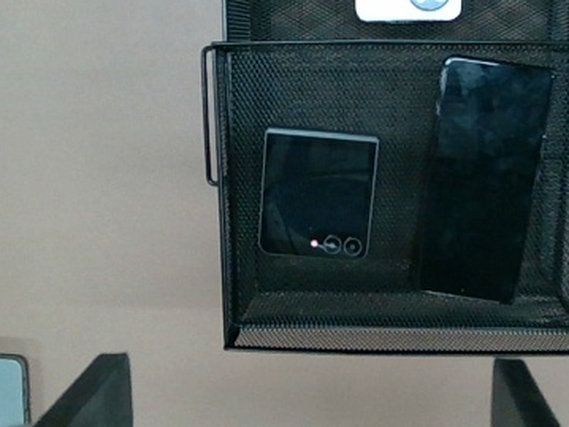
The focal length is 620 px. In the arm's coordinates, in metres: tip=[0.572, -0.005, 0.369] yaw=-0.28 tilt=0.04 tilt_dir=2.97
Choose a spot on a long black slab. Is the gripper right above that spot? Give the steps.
Long black slab: pixel (484, 180)
Going straight down, the gripper lands at: (349, 196)
Gap right in the picture ≈ 0.087 m
Gap up in the picture ≈ 0.007 m
Picture right, in the arm's axes = (cos(yaw), sin(yaw)) = (cos(-0.28), sin(-0.28)) = (0.961, -0.276)
Picture up, in the arm's axes = (-sin(yaw), cos(yaw)) = (0.276, 0.961)
Move = gap right × picture right + gap up × picture up = 0.087 × (0.961, -0.276) + 0.007 × (0.276, 0.961) = (0.086, -0.017) m
Goal = tip + move = (0.572, -0.005) + (0.086, -0.017) = (0.658, -0.022) m
Length of the move = √(0.086² + (-0.017)²) = 0.088 m
Lined up (within 0.02 m)? 0.088 ≥ 0.02, so no
